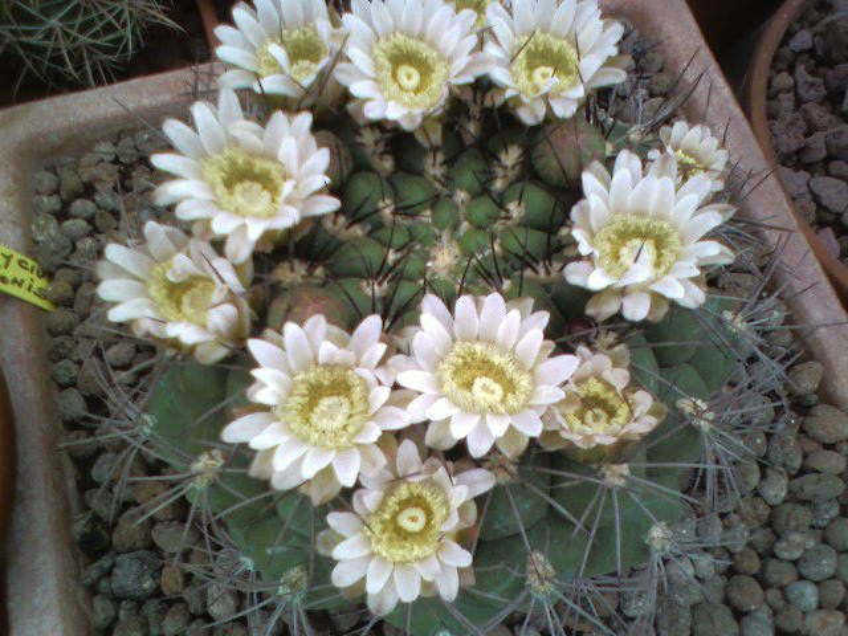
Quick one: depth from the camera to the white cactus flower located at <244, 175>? 0.292 m
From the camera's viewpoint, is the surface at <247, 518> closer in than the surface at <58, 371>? yes
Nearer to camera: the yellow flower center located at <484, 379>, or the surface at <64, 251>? the yellow flower center located at <484, 379>
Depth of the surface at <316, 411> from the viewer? 0.270 m
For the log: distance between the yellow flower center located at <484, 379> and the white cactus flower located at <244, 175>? 0.073 m
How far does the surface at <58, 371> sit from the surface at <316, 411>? 0.174 m
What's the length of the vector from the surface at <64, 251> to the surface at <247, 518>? 0.164 m
